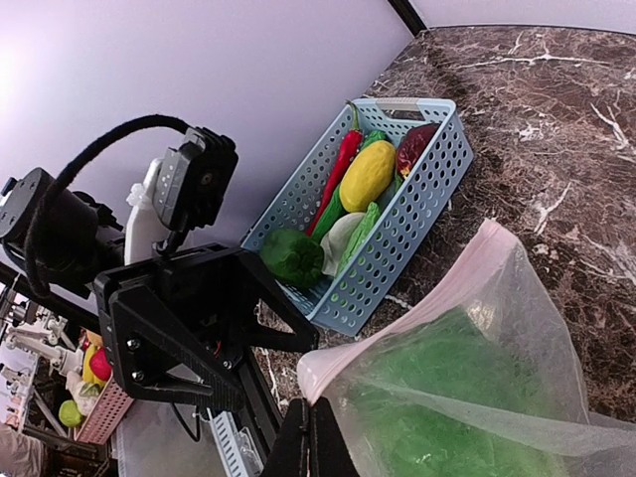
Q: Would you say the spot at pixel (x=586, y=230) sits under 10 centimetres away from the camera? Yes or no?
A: no
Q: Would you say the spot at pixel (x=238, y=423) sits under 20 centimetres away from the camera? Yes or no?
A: no
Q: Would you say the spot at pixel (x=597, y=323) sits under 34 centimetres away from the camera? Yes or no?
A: yes
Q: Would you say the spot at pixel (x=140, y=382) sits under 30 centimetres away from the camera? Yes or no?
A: yes
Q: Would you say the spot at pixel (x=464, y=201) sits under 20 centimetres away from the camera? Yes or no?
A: no
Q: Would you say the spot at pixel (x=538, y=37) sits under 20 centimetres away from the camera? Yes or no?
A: no
